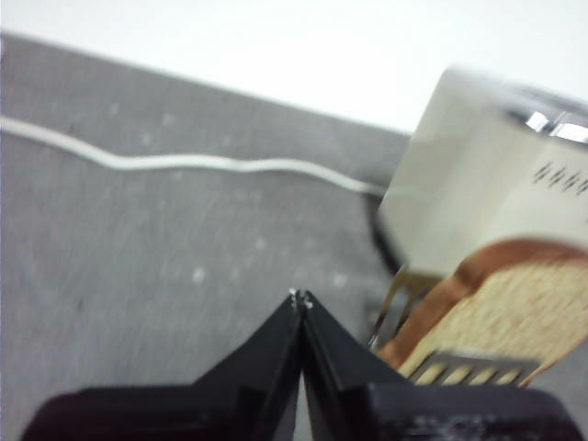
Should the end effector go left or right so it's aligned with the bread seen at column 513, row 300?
Right
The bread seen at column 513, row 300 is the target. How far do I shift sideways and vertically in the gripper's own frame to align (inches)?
Right by 4.3 in / down by 1.7 in
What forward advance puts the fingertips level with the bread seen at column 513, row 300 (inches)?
Around 2.9 in
